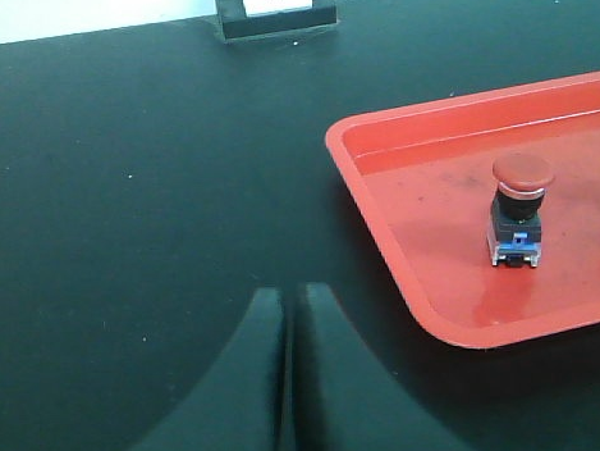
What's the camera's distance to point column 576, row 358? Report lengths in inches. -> Estimated at 15.3 in.
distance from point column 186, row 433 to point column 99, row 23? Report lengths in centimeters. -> Roughly 82.4 cm in a straight line.
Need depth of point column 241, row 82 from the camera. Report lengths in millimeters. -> I'd say 682 mm.
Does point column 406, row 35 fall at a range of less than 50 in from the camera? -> yes
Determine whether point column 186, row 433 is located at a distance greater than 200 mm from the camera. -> no
